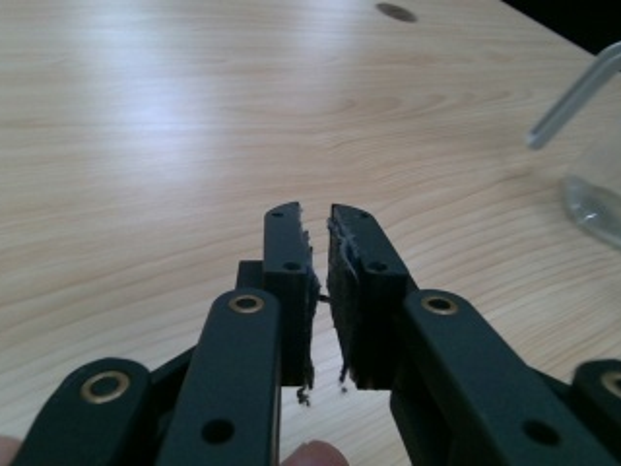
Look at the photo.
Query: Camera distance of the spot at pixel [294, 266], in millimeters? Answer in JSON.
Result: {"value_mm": 81}
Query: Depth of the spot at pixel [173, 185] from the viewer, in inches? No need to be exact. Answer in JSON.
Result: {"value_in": 8}
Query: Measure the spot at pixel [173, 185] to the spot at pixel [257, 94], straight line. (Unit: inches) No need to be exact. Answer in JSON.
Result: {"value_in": 4}
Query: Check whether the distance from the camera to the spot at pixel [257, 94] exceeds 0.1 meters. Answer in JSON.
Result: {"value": true}
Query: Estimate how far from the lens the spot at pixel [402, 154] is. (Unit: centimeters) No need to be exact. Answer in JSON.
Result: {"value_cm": 27}
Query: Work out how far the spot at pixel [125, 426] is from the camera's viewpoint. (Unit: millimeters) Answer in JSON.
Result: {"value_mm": 50}
